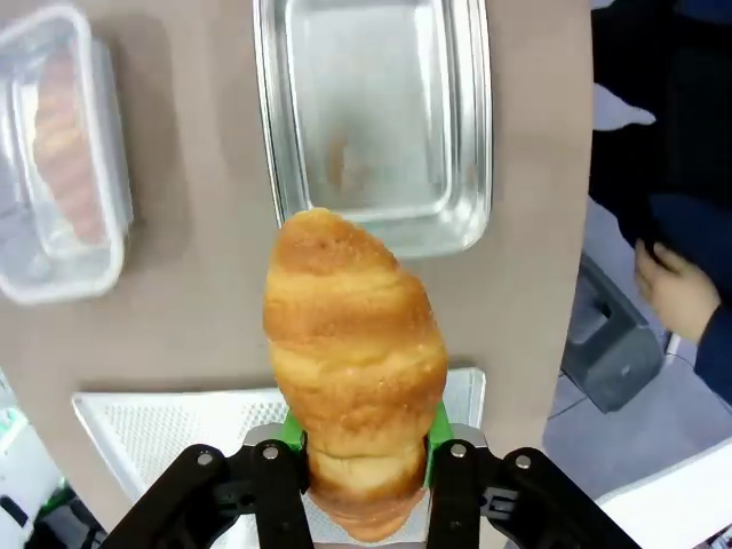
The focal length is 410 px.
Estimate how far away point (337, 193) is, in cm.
28.3
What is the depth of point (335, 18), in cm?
23.4
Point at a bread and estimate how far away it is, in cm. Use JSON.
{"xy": [359, 355], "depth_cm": 10.0}
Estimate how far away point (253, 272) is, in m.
0.306
